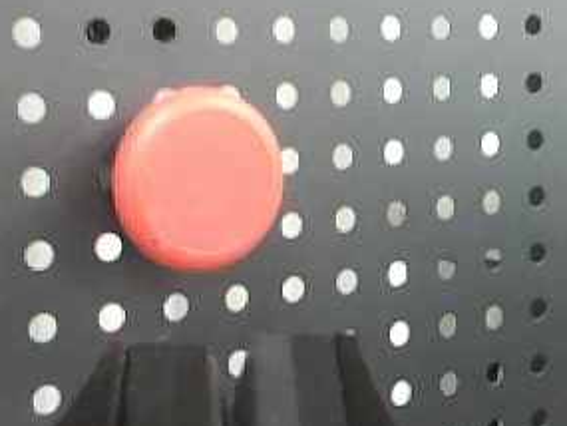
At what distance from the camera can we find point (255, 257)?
24.2 centimetres

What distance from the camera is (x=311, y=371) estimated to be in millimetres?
104

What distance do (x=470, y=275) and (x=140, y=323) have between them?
0.098 meters

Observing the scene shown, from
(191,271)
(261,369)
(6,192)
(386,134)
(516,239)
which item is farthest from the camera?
(516,239)

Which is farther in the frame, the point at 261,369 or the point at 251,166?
the point at 251,166

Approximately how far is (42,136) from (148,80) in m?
0.027

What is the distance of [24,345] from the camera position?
21.7 cm

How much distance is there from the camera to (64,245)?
21.8 centimetres

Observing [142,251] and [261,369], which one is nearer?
[261,369]

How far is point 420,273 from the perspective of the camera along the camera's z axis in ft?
0.881

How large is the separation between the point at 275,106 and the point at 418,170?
0.156 feet

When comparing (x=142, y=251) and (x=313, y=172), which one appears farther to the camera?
(x=313, y=172)

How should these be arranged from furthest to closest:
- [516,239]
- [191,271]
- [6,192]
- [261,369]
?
[516,239] > [191,271] > [6,192] > [261,369]

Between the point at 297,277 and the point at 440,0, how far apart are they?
0.082 meters

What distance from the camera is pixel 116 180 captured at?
8.16 inches

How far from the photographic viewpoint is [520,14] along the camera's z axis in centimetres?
27.4

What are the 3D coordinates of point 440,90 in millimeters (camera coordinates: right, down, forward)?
(42, -33, 263)

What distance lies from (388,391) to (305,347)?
0.544 ft

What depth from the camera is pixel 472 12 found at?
0.266m

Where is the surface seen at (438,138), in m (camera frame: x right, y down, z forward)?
(0.041, -0.020, 0.265)

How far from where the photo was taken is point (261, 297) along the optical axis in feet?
0.802

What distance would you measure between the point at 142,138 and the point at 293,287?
0.064m

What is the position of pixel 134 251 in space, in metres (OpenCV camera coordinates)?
(-0.035, 0.009, 0.228)
